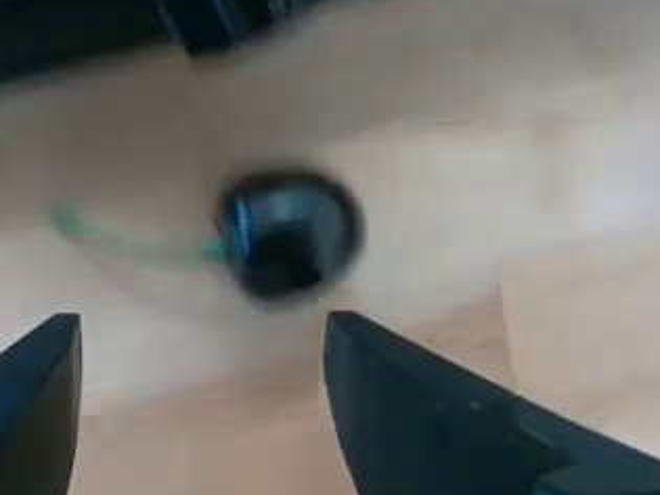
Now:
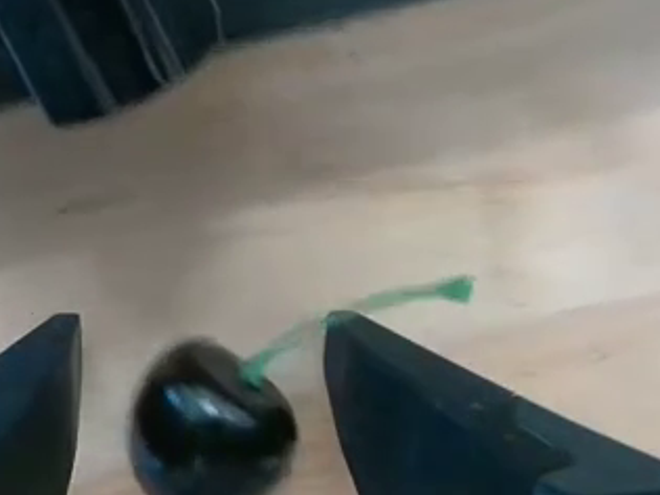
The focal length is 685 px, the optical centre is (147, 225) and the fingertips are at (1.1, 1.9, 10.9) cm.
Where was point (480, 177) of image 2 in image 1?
[530, 116]
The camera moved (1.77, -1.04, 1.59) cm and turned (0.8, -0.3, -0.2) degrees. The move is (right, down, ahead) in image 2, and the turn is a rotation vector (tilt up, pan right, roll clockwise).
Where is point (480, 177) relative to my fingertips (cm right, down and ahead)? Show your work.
Same point in image 1: (530, 116)
Lens distortion: small
Without the rotation = (530, 116) rotated by (-0.8, 0.3, 0.2) degrees = (534, 127)
Shift in x = 534 - 480 = 54 px
Pixels from centre = 534 - 147 = 387 px
Depth = (focal length * move right - pixels from centre * move ahead) / shift = (685 * 1.77 - 387 * 1.59) / 54 = (1212.45 - 615.33) / 54 = 597.12 / 54 = 11.1 cm
Right of the camera = (x - centre x) * depth / focal length = (480 - 147) * 11.1 / 685 = 5.4 cm
Down from the camera = (y - centre y) * depth / focal length = (177 - 225) * 11.1 / 685 = -0.8 cm
From the fingertips = (right, down, depth) - fingertips = (5.4, -0.8, 11.1) - (1.1, 1.9, 10.9) = (4.3, -2.7, 0.2) cm
Is that point where the fingertips would close? no
